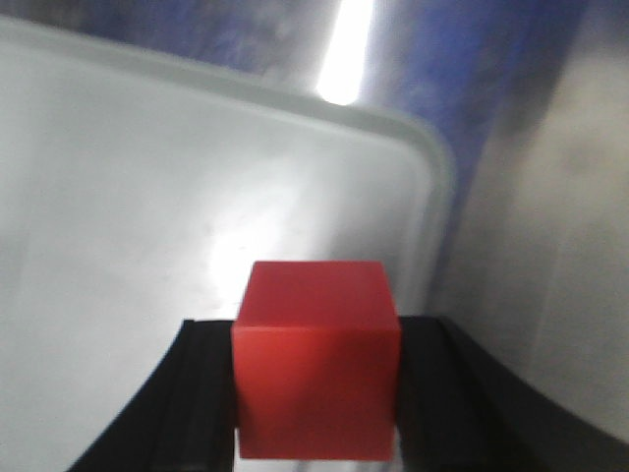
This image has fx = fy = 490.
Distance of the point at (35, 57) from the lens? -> 10.6 inches.
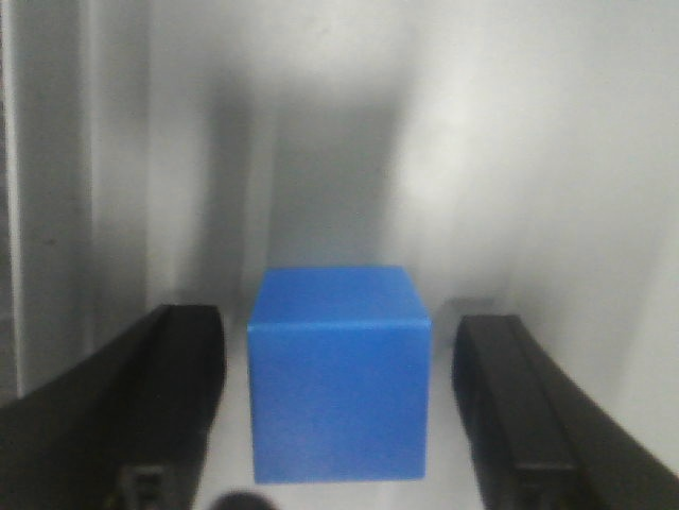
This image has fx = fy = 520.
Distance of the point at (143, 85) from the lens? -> 4.6 inches.
